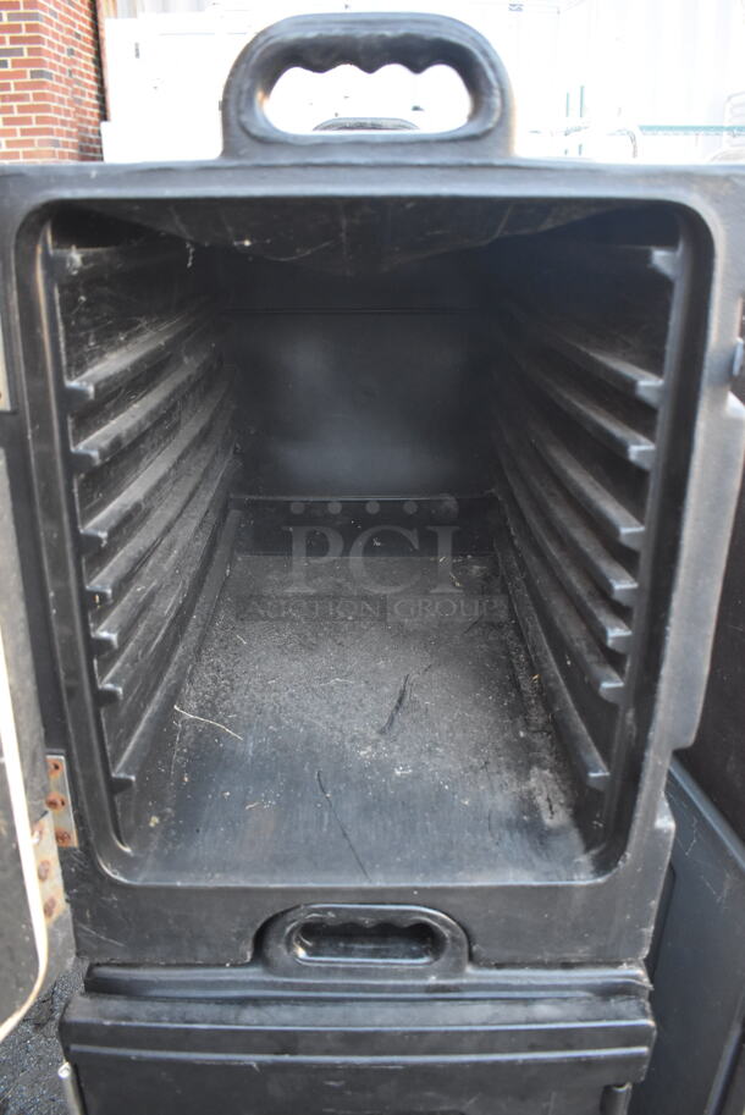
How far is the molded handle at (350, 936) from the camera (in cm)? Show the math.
Endpoints: (259, 939), (468, 942)
Actual size ≈ 15.1 cm
Size in the image = √((468 − 259)² + (942 − 939)²) = 209 px
Focal length ≈ 840 px
Distance from the camera = focal length × actual size / size in the image = 840 × 15.1 / 209 = 60.7 cm
